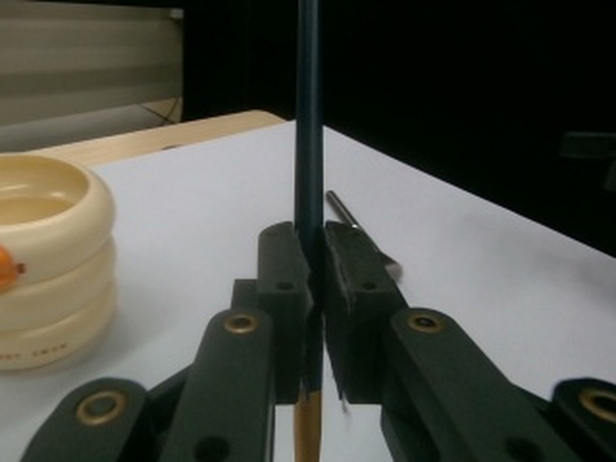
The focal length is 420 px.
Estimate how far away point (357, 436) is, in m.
0.248
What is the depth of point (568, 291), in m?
0.413
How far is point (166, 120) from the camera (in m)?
2.115
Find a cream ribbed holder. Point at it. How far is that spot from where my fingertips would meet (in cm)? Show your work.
Where the fingertips would meet: at (305, 259), depth ≈ 11.4 cm
Cream ribbed holder: at (33, 316), depth ≈ 21.9 cm
Ahead = object depth − fingertip depth = 21.9 − 11.4 = 10.5 cm
Right of the fingertips ≈ -13.4 cm
Down from the fingertips ≈ 3.7 cm
Straight-line distance = √(ahead² + right² + down²) = √(10.5² + (-13.4)² + 3.7²) = 17.4 cm
